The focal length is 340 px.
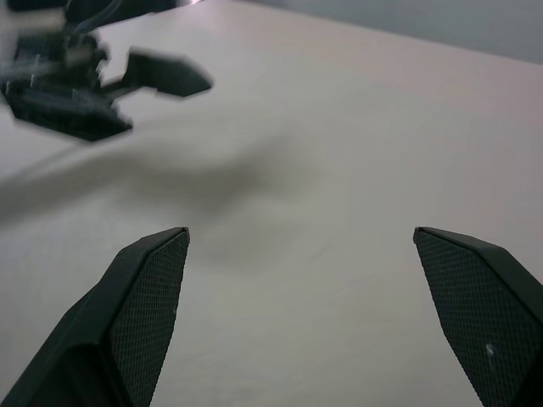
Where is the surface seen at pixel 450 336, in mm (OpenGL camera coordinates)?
(46, -34, -84)

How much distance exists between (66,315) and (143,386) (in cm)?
2.2

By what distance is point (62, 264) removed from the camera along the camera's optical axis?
0.238 m

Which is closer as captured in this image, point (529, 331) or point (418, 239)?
point (529, 331)

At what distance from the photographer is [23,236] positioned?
26.1cm

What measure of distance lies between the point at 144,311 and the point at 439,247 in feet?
0.245

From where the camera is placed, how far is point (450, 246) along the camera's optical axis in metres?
0.083

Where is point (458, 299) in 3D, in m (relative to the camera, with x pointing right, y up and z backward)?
(0.046, -0.023, -0.080)

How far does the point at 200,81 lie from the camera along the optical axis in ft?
0.843

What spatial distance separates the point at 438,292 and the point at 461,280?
13mm

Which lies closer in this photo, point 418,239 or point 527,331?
point 527,331

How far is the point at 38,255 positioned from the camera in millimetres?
245

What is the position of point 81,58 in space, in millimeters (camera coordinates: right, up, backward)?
(-126, 98, -226)

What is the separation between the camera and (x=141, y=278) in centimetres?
6.8

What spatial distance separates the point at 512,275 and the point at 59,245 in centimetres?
27.6

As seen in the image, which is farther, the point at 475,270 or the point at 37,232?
the point at 37,232

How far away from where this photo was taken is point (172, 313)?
89mm

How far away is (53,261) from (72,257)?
0.042 feet

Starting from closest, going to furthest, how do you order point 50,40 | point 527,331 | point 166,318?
point 527,331
point 166,318
point 50,40

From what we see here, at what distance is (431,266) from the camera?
94 mm

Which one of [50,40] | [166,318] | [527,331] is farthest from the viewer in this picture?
[50,40]

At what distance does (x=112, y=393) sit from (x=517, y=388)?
2.93 inches

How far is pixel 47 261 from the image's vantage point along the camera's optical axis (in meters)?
0.241
